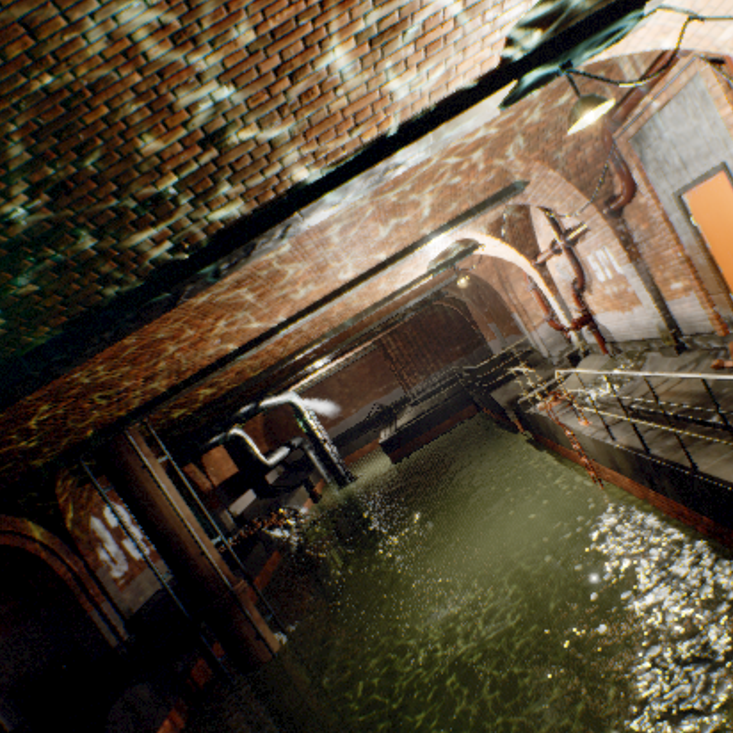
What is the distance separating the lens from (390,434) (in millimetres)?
28032

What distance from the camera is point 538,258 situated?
46.7 feet

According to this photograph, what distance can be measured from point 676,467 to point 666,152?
415 centimetres

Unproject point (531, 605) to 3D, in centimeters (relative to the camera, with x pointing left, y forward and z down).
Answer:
(-482, 1564, 700)

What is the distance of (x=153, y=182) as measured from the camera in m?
3.96

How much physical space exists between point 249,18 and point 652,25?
3935 millimetres

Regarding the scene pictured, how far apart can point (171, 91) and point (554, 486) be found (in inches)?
684

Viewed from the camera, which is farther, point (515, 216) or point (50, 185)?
point (515, 216)

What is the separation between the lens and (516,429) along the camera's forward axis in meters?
18.7

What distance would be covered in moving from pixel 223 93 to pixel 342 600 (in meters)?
23.0

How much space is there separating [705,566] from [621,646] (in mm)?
4983

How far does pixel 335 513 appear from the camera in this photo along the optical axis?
32454 mm

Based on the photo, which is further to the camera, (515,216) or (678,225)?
(515,216)

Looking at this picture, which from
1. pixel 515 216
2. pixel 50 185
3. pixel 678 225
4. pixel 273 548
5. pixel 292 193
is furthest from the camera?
pixel 273 548

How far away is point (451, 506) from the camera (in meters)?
27.0

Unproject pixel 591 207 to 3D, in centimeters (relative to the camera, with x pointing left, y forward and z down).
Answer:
(-382, 947, -266)

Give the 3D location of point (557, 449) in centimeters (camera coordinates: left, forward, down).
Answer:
(-478, 1356, 207)

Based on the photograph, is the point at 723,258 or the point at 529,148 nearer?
the point at 723,258

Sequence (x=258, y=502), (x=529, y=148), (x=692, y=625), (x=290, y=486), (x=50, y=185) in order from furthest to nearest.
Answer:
1. (x=290, y=486)
2. (x=258, y=502)
3. (x=692, y=625)
4. (x=529, y=148)
5. (x=50, y=185)

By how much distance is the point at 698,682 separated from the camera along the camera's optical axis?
900cm

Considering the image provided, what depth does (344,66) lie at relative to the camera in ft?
12.7

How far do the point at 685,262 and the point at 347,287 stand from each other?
528 centimetres

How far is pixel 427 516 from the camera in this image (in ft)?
89.0
